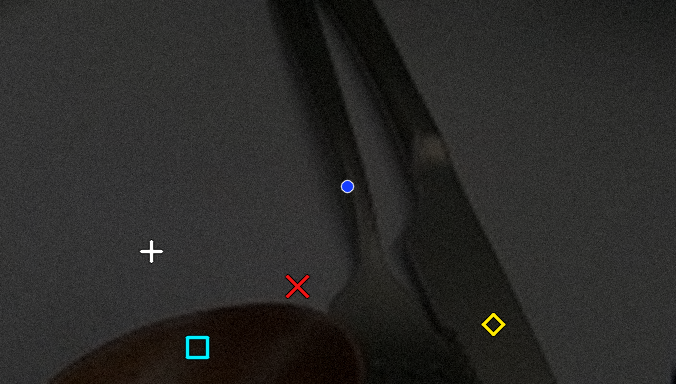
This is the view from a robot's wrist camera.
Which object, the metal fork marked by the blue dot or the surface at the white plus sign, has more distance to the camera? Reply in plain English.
Between the metal fork marked by the blue dot and the surface at the white plus sign, the object deeper in the scene is the metal fork marked by the blue dot.

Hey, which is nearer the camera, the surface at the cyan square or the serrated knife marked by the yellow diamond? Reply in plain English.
Between the serrated knife marked by the yellow diamond and the surface at the cyan square, the nearer to the camera turns out to be the surface at the cyan square.

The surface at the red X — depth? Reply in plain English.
The surface at the red X lies at roughly 179 mm from the camera.

